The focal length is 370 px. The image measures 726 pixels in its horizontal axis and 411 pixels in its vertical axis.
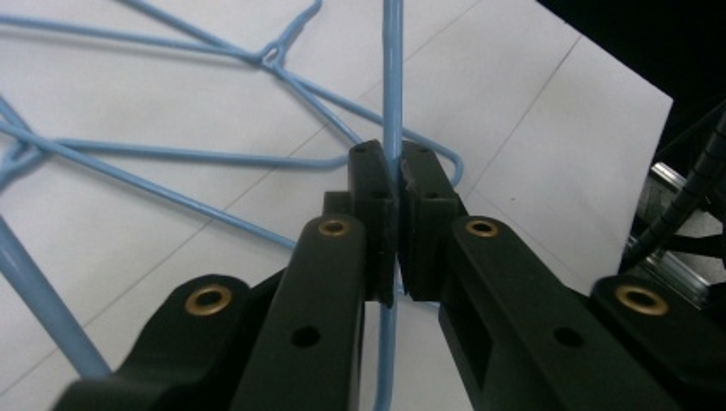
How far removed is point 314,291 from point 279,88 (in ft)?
0.601

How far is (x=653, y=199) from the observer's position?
135.5 cm

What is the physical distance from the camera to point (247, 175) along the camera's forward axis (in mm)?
189

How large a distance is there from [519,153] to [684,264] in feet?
4.665

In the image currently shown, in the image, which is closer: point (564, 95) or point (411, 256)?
point (411, 256)

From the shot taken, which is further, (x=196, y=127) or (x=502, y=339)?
(x=196, y=127)

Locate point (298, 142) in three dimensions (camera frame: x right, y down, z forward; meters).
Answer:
(-0.035, -0.034, 0.207)

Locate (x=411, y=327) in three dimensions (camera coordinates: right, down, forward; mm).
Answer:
(25, 60, 179)

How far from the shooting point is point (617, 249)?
0.248m

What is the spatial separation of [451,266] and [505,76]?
258 millimetres

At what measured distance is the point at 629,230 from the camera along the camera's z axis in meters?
0.260

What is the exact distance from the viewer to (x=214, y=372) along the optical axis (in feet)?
0.168

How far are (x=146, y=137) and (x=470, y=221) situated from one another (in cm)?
16.7

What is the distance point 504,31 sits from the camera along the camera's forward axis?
0.321 m

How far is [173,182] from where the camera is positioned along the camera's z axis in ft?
0.576

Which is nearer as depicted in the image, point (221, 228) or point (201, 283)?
point (201, 283)

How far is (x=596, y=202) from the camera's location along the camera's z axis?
0.858 feet
